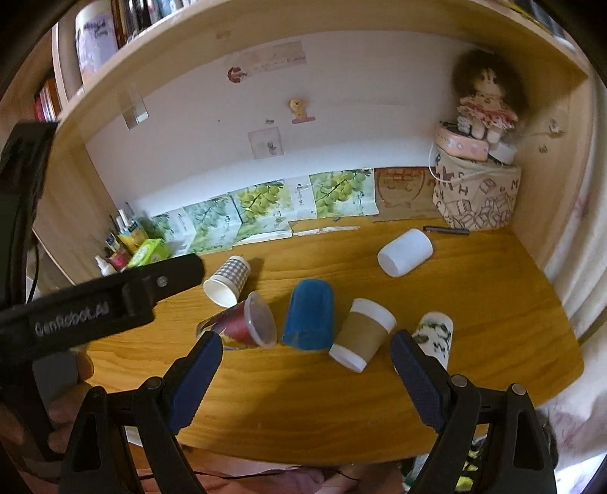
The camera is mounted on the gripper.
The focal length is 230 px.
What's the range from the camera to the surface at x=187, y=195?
around 561 mm
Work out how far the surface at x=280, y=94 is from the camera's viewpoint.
around 387 mm
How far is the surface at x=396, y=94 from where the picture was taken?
around 369 mm
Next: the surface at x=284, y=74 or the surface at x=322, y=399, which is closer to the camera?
the surface at x=322, y=399
